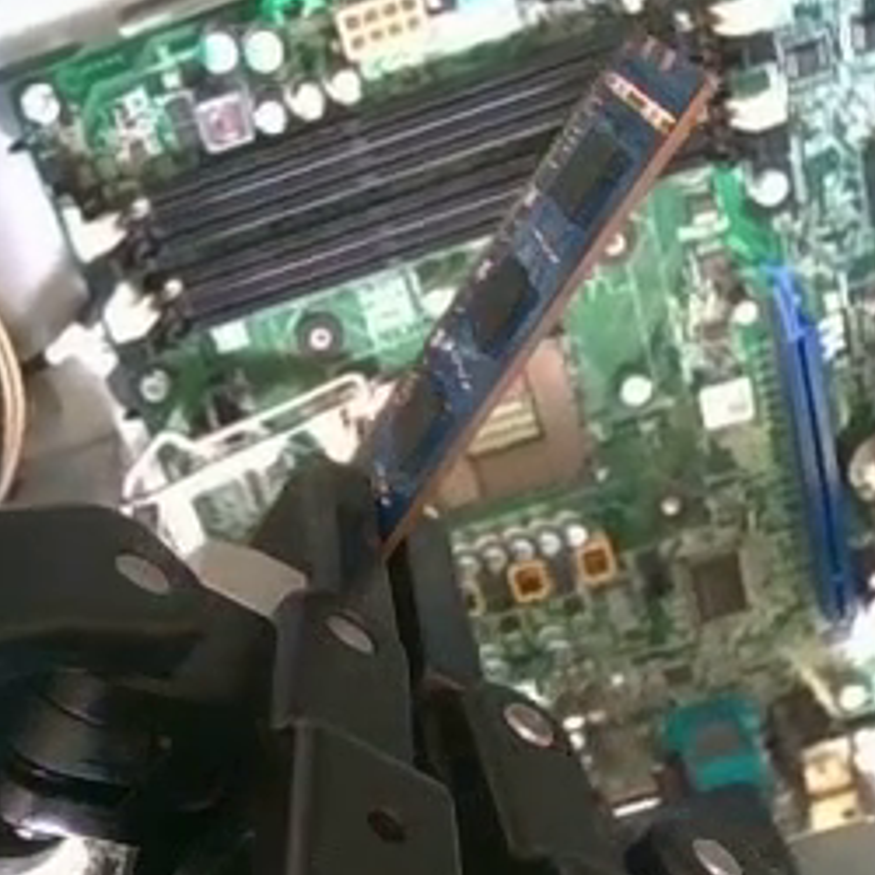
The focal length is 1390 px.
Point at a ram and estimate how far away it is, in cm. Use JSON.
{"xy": [544, 271], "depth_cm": 13.8}
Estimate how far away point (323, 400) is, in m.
0.347
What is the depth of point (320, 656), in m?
0.114
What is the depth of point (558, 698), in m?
0.399
